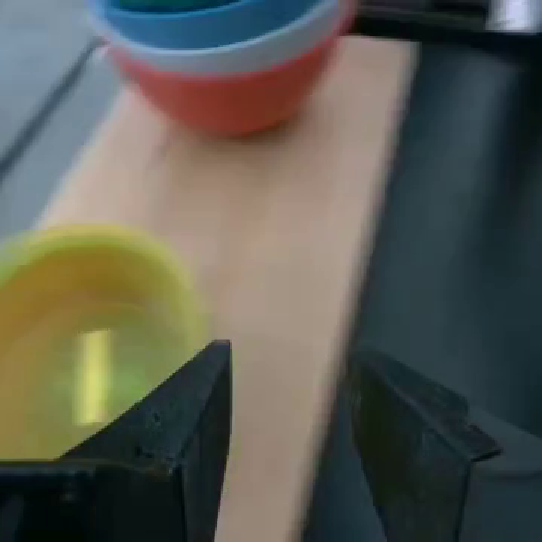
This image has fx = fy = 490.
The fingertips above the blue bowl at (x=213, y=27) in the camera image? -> no
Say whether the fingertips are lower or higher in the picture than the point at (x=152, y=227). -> lower
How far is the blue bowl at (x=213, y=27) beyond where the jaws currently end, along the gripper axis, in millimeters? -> 155 millimeters
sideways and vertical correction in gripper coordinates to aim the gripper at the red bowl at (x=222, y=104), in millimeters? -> left 24 millimeters / up 52 millimeters
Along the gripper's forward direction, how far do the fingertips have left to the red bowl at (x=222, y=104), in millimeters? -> 188 millimeters
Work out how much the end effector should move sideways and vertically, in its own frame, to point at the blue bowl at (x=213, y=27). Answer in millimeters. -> left 26 millimeters / up 87 millimeters
